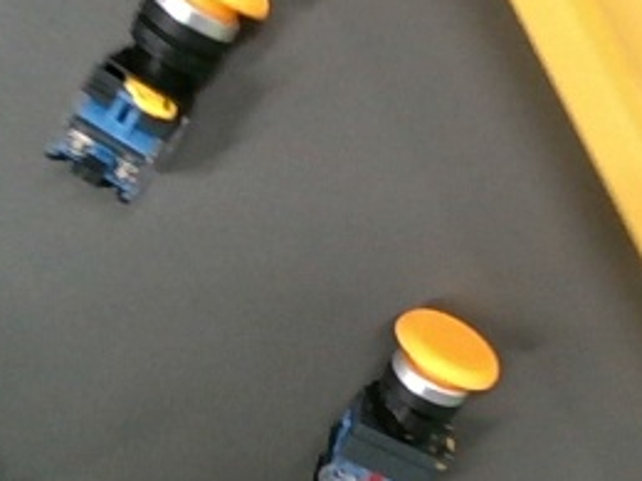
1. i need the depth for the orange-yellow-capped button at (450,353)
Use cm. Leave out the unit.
32.1
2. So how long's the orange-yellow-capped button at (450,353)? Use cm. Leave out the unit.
3.8
